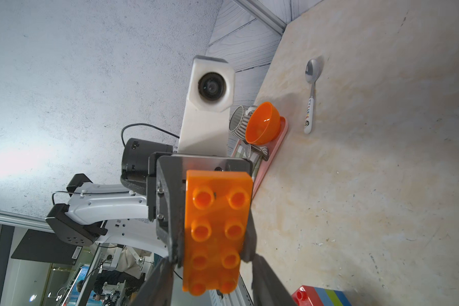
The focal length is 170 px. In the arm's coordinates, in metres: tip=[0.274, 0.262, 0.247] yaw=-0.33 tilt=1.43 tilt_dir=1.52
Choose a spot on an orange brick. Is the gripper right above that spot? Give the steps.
Orange brick: pixel (219, 191)
Spot straight below the gripper: (421, 304)
Gap right in the picture ≈ 0.035 m, after correcting for the viewing angle (in raw pixels, the point is left of the landing spot)
Gap up in the picture ≈ 0.014 m
Picture right, in the arm's axes = (cos(yaw), sin(yaw)) = (cos(-0.33), sin(-0.33)) = (0.946, -0.324)
Picture up, in the arm's axes = (-sin(yaw), cos(yaw)) = (0.324, 0.946)
Move = gap right · picture right + gap up · picture up = 0.035 · (0.946, -0.324) + 0.014 · (0.324, 0.946) = (0.038, 0.002) m
Goal = tip + move = (0.274, 0.262) + (0.038, 0.002) = (0.312, 0.264) m
Distance to move = √(0.038² + 0.002²) = 0.038 m
Lined up (within 0.02 m)? 0.038 ≥ 0.02, so no
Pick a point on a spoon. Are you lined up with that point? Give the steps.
Spoon: pixel (313, 69)
Spot straight below the gripper: (421, 304)
Gap right in the picture ≈ 0.080 m, after correcting for the viewing angle (in raw pixels, the point is left of the landing spot)
Gap up in the picture ≈ 0.388 m
Picture right, in the arm's axes = (cos(yaw), sin(yaw)) = (cos(-0.33), sin(-0.33)) = (0.946, -0.324)
Picture up, in the arm's axes = (-sin(yaw), cos(yaw)) = (0.324, 0.946)
Move = gap right · picture right + gap up · picture up = 0.080 · (0.946, -0.324) + 0.388 · (0.324, 0.946) = (0.201, 0.341) m
Goal = tip + move = (0.274, 0.262) + (0.201, 0.341) = (0.475, 0.603) m
Distance to move = √(0.201² + 0.341²) = 0.396 m
Lined up (within 0.02 m)? 0.396 ≥ 0.02, so no
